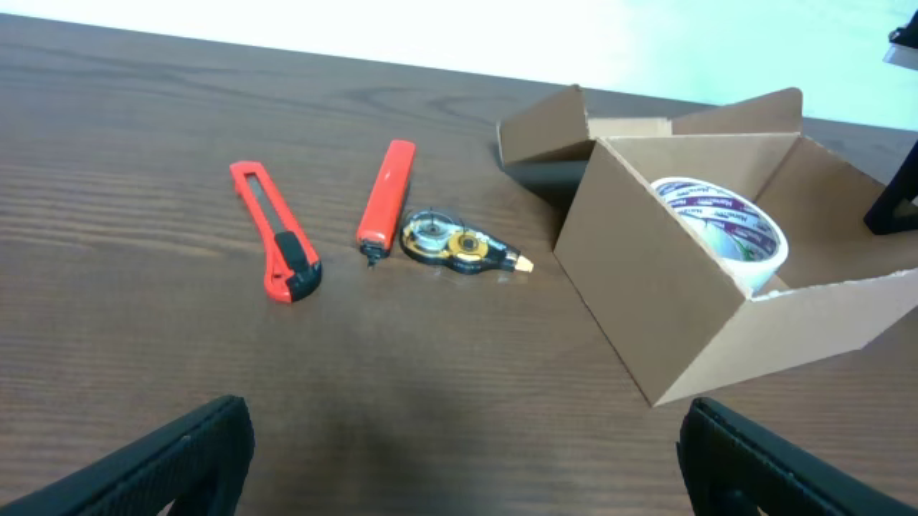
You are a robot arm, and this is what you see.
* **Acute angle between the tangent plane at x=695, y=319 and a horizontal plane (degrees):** 86
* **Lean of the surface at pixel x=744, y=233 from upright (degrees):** 14
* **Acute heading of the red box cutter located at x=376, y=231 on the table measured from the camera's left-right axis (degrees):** 83
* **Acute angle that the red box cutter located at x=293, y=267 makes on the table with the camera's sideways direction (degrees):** 62
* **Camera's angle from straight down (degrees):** 47
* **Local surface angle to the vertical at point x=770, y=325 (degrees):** 1
